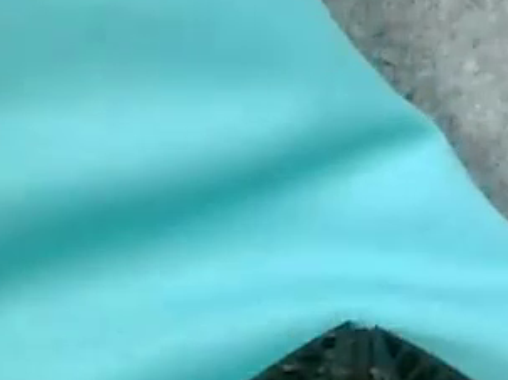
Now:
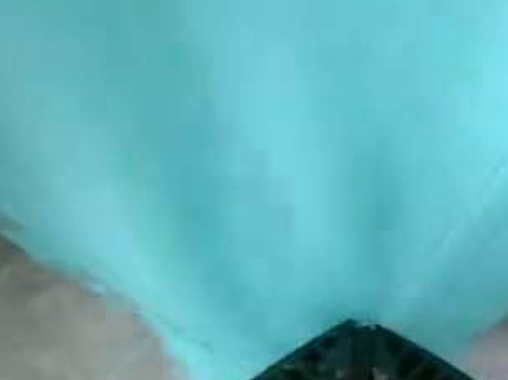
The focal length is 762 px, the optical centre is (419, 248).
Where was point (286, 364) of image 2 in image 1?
on the gripper
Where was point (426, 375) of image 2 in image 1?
on the gripper
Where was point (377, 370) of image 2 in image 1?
on the gripper
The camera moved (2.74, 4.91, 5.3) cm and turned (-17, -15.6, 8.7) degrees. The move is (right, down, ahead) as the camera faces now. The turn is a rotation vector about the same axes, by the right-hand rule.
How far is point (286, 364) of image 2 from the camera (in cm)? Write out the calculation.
Match in image 1: it moves with the camera, so can't triangulate
Depth ≈ 12.0 cm
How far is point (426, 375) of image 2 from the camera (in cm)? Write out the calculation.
Match in image 1: it moves with the camera, so can't triangulate
Depth ≈ 11.9 cm
